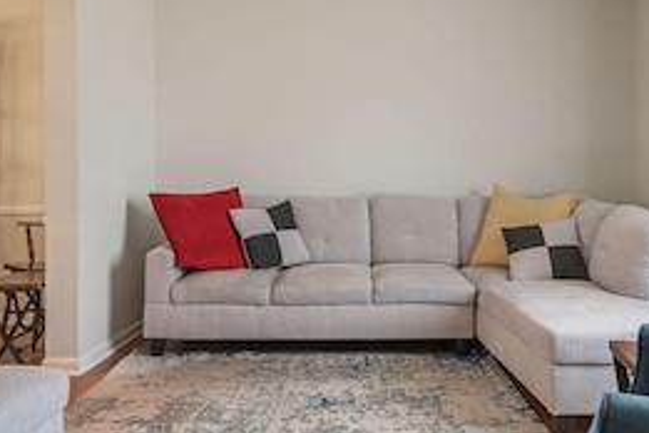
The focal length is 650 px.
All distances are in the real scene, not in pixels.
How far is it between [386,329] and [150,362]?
1327mm

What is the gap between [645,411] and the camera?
1.02m

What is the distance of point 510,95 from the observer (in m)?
4.49

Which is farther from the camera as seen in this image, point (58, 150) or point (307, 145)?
point (307, 145)

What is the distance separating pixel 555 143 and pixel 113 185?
296 centimetres

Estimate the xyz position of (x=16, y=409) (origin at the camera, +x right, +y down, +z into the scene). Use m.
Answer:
(-0.81, 0.50, 1.80)

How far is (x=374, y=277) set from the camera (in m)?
3.91

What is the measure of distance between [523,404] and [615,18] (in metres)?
2.87

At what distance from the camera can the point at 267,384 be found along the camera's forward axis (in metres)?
3.30

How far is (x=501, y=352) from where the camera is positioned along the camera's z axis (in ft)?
10.7

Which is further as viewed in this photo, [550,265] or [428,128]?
[428,128]

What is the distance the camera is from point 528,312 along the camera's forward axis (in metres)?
2.90

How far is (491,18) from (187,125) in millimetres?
2273

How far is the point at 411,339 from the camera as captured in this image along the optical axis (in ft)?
12.7

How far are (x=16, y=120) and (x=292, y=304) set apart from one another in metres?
2.45

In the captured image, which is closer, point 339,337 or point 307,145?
point 339,337

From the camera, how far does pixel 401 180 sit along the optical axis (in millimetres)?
4601

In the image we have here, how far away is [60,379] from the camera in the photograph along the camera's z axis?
2.08 m

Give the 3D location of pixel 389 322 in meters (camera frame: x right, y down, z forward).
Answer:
(0.38, 0.59, 3.75)

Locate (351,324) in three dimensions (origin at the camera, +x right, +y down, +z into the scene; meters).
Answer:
(0.16, 0.60, 3.77)

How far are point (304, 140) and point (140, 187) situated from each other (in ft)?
3.82
